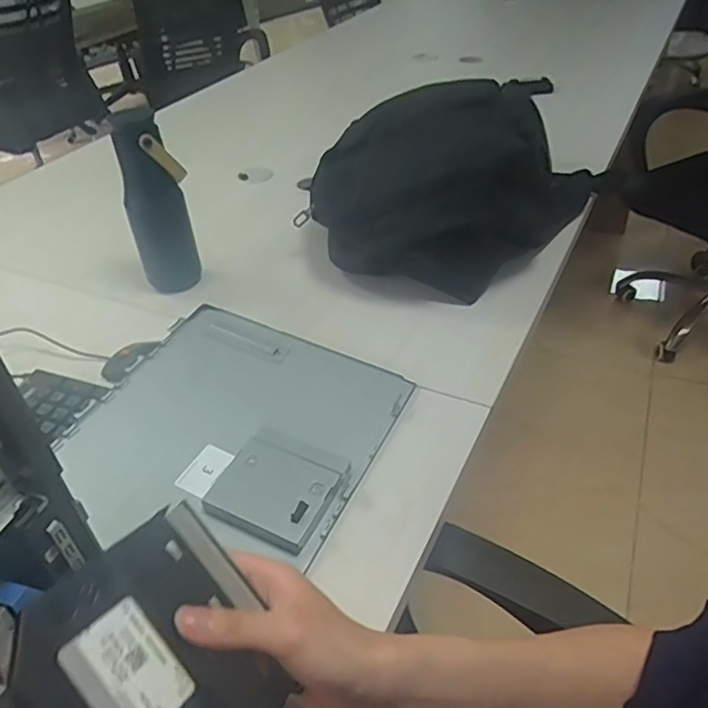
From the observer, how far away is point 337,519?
1.696 ft

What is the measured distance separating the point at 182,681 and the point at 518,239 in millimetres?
612

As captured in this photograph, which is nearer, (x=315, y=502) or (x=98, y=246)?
(x=315, y=502)

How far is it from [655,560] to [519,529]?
302 mm

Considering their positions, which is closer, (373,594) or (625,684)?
(625,684)

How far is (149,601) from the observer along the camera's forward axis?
352 mm

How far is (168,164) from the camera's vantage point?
716 mm

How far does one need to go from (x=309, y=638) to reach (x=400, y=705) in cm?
7.9

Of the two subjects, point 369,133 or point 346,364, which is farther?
point 369,133

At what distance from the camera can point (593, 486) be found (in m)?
1.52

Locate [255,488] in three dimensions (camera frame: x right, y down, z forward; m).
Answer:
(-0.083, 0.113, 0.517)

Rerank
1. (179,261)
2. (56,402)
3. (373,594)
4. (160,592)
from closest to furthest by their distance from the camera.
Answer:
(160,592), (373,594), (56,402), (179,261)

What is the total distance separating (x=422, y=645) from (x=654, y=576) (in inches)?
46.56

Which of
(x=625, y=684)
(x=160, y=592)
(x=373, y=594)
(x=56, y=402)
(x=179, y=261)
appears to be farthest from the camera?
(x=179, y=261)

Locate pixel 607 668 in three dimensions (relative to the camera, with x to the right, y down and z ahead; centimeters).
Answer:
(17.4, 21.5, 42.1)

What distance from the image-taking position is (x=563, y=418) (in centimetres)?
166.1

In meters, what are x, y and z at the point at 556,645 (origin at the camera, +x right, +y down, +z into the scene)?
(0.142, 0.204, 0.430)

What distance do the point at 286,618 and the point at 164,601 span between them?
0.07 metres

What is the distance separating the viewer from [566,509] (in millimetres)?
1500

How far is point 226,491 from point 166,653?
176mm

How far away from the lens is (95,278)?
0.83m

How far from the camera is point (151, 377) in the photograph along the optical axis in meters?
0.63

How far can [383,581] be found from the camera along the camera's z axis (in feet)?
1.64
